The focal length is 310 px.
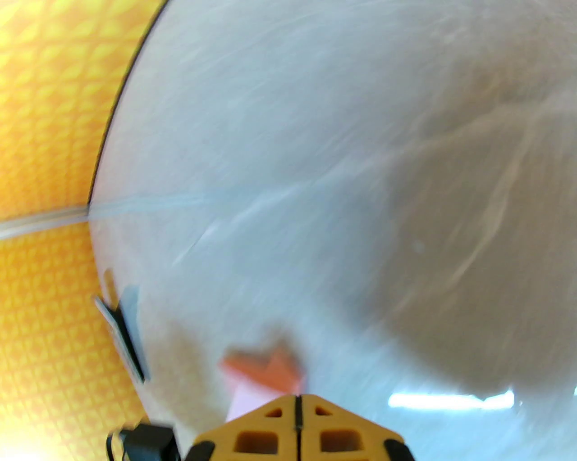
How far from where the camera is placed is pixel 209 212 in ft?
0.550

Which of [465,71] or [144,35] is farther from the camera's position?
[144,35]

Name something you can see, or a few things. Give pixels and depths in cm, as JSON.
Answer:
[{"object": "tabletop", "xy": [316, 179], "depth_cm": 10.9}]

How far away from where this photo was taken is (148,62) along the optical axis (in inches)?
8.69

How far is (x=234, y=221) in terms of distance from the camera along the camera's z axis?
150 millimetres

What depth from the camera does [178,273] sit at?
0.217 m

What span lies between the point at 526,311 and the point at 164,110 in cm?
24.5

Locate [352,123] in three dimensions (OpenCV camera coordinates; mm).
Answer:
(19, -42, 93)

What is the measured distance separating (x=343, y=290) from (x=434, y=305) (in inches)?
1.40

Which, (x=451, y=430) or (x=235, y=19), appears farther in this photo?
(x=235, y=19)

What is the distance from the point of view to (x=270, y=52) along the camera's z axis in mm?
112

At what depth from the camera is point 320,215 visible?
0.364ft

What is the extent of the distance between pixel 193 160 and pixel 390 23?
13.8 centimetres

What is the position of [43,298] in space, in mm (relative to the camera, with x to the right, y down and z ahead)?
(-653, 130, 556)

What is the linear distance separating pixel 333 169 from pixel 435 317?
6.0cm

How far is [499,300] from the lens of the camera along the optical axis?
0.069 metres

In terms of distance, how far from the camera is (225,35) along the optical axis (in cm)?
13.2

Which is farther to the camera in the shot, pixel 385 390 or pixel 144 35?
pixel 144 35
